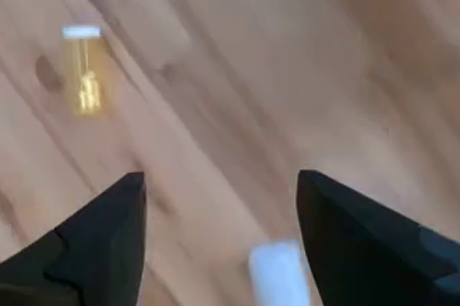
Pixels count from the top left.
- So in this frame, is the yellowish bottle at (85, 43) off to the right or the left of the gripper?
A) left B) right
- A
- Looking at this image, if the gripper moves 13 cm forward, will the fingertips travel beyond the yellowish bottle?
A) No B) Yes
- A
